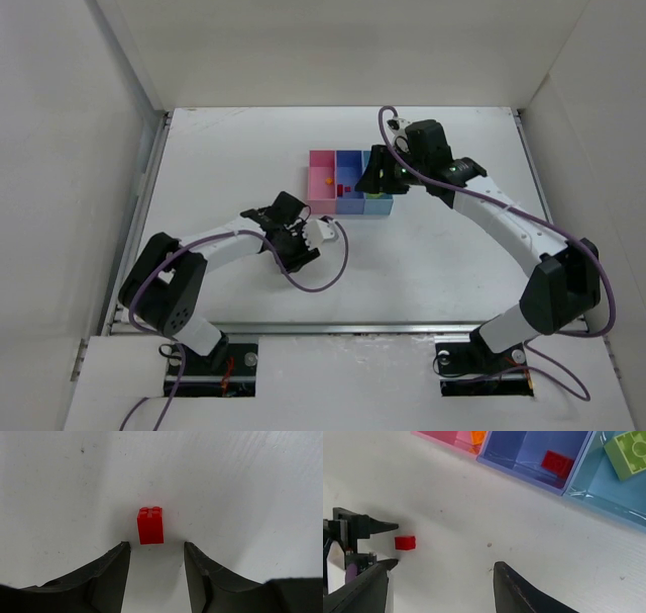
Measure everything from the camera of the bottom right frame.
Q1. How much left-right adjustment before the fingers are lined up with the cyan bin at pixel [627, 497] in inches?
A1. 6.1 right

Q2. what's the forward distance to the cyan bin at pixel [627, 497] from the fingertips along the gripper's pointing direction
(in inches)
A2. 4.3

